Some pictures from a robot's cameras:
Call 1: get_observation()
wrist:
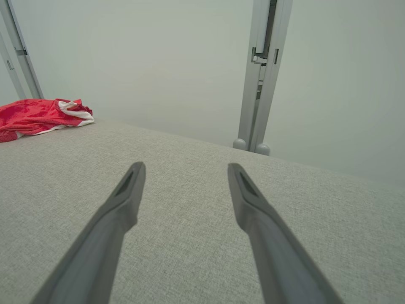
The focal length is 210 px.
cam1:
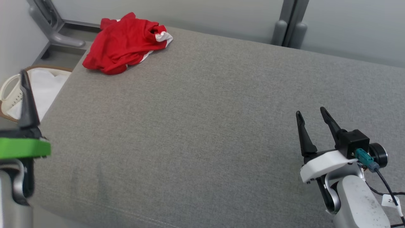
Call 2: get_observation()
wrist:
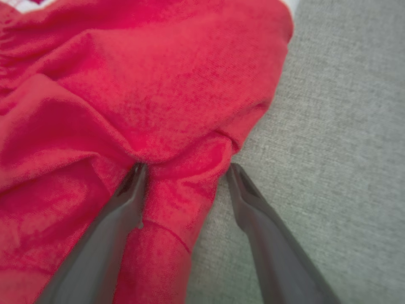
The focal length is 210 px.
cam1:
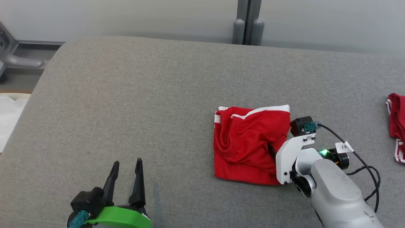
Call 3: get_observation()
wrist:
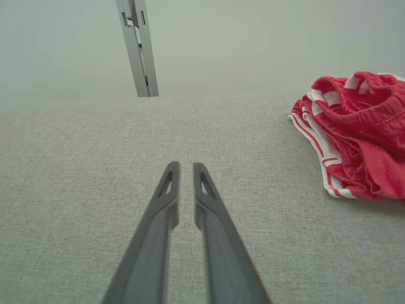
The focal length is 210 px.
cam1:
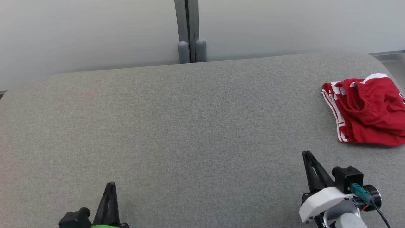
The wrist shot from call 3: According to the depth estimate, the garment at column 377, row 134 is 7.4 inches from the camera.
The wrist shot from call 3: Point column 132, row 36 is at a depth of 24.0 inches.
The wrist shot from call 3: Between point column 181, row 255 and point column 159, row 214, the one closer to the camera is point column 159, row 214.
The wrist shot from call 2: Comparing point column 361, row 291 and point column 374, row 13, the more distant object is point column 374, row 13.
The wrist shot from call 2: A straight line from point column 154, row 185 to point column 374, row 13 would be 6.1 inches long.
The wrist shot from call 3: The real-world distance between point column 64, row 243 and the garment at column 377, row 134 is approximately 11.2 inches.
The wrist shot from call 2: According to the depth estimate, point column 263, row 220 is 3.0 inches from the camera.
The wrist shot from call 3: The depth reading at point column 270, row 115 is 13.1 inches.
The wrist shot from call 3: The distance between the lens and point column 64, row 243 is 6.7 inches.
